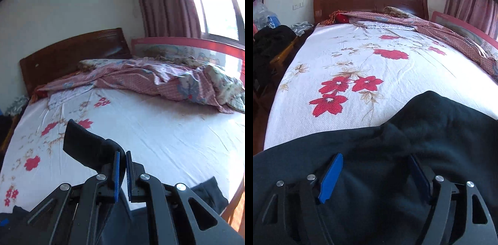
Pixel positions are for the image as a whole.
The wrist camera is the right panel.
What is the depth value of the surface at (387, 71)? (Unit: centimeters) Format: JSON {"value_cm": 22.6}
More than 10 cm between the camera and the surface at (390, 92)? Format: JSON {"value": true}
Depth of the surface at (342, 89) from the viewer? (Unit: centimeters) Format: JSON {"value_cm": 18.1}
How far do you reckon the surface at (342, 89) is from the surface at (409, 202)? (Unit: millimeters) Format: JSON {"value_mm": 182}
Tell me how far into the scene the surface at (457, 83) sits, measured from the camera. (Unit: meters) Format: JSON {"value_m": 0.243}
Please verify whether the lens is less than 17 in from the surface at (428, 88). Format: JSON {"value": true}
